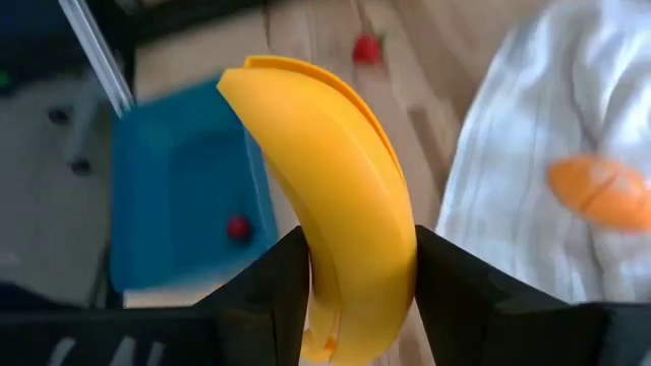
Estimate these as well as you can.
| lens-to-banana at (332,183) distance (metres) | 0.081 |
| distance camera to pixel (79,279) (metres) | 1.286 |
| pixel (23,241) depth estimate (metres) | 1.403 |
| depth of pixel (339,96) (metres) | 0.085 |
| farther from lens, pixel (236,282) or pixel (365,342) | pixel (365,342) |
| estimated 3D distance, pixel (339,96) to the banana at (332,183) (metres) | 0.023 |
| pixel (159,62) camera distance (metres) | 0.446 |
